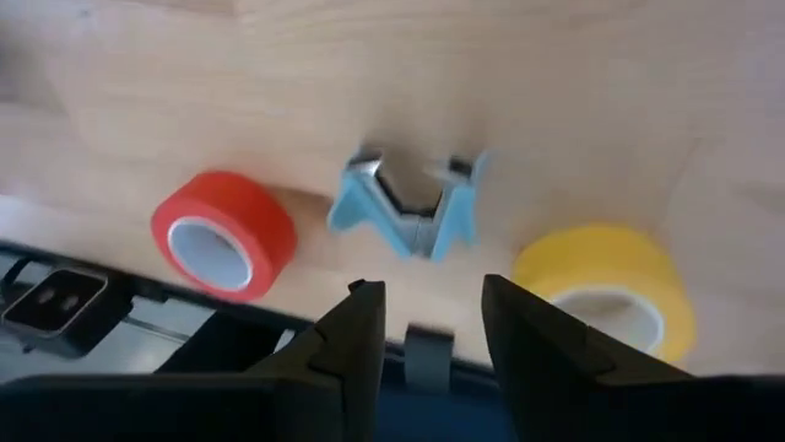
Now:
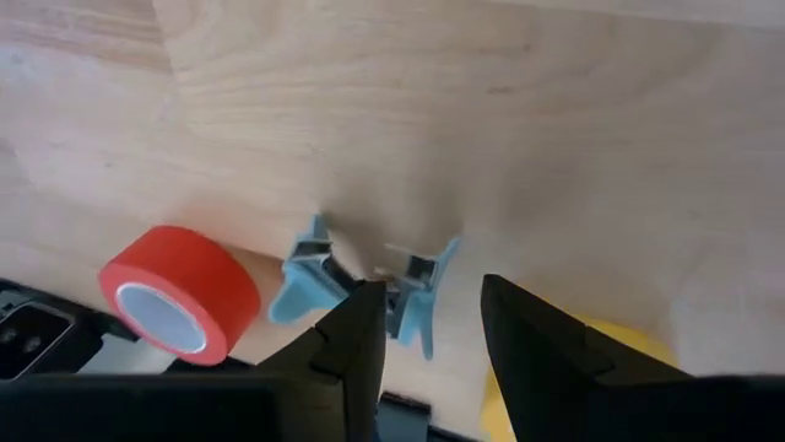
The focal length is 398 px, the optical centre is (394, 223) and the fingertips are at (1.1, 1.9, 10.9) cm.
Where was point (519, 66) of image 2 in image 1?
out of view
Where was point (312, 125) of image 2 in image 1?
[364, 57]
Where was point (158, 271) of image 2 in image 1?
[213, 204]
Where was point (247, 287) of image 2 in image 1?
[287, 226]
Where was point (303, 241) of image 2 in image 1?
[354, 158]
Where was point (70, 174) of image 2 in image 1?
[123, 128]
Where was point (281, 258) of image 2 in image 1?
[323, 192]
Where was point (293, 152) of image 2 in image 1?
[345, 85]
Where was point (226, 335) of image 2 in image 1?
[271, 266]
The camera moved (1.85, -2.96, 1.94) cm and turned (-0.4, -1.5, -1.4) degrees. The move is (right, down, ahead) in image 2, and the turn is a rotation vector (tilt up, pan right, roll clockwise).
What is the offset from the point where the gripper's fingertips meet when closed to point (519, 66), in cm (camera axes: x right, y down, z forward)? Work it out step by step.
Same point in image 1: out of view, so can't triangulate
Depth by eye ≈ 8.9 cm
Right of the camera = (x - centre x) · depth / focal length = (519 - 394) · 8.9 / 398 = 2.8 cm
Down from the camera = (y - centre y) · depth / focal length = (66 - 223) · 8.9 / 398 = -3.5 cm
Offset = (right, down, depth) - fingertips = (2.8, -3.5, 8.9) - (1.1, 1.9, 10.9) = (1.7, -5.4, -2.0) cm
Between the fingers? no
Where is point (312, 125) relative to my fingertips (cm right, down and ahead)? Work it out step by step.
Same point in image 1: (364, 57)
Lens distortion: small
Corrected for the turn = (364, 57) rotated by (0.4, 1.5, 1.4) degrees = (378, 53)
Shift in y = 53 - 125 = -72 px
Pixels from centre = 53 - 223 = -170 px
Depth = (focal length · move down - pixels from centre · move ahead) / shift = (398 · (-2.96) - (-170) · 1.94) / (-72) = (-1178.08 - (-329.8)) / (-72) = -848.28 / (-72) = 11.8 cm
Right of the camera = (x - centre x) · depth / focal length = (312 - 394) · 11.8 / 398 = -2.4 cm
Down from the camera = (y - centre y) · depth / focal length = (125 - 223) · 11.8 / 398 = -2.9 cm
Offset = (right, down, depth) - fingertips = (-2.4, -2.9, 11.8) - (1.1, 1.9, 10.9) = (-3.5, -4.8, 0.9) cm
Between the fingers? no
